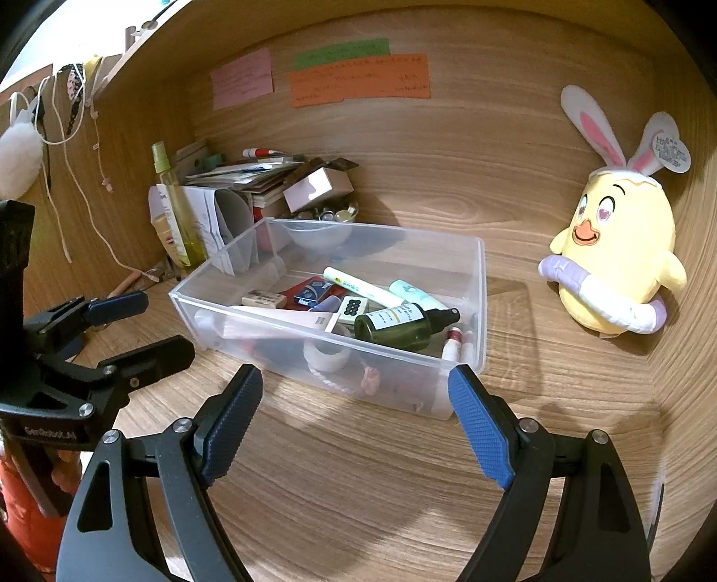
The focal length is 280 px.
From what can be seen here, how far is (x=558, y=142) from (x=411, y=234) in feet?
0.769

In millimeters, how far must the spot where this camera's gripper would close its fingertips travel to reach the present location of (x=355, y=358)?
35

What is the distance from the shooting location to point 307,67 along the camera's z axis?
294mm

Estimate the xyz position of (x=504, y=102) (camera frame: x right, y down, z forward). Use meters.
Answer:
(0.181, -0.234, 0.232)

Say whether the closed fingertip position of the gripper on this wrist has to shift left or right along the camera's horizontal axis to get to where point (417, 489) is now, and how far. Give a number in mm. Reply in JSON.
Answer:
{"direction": "right", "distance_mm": 41}

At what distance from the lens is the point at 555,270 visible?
0.706 ft

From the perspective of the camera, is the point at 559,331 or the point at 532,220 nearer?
the point at 559,331

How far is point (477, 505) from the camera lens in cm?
12.9

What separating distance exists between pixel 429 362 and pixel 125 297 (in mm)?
222

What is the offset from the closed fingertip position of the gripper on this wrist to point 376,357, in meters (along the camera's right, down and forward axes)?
(0.012, -0.002, 0.027)

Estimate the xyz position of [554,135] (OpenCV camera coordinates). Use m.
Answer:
(0.244, -0.196, 0.225)

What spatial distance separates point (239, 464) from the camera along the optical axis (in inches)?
6.57

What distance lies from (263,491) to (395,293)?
223mm

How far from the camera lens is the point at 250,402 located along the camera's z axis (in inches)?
3.82

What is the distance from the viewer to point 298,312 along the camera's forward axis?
22.9cm

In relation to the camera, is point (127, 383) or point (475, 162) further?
point (475, 162)

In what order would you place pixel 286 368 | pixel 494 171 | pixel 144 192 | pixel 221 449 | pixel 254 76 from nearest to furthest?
pixel 221 449 → pixel 286 368 → pixel 494 171 → pixel 254 76 → pixel 144 192

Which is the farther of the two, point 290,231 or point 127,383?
point 290,231

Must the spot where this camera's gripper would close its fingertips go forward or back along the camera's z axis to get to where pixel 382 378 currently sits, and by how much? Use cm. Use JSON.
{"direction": "forward", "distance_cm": 4.0}

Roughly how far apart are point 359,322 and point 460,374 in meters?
0.119

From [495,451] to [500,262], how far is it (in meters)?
0.334

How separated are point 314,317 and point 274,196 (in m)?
0.220

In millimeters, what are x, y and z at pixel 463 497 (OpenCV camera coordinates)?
(72, 131, 136)

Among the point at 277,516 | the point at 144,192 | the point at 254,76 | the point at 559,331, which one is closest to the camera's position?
the point at 277,516

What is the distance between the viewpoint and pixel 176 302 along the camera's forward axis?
21.4 cm

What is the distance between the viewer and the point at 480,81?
228mm

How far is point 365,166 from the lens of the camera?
1.199 feet
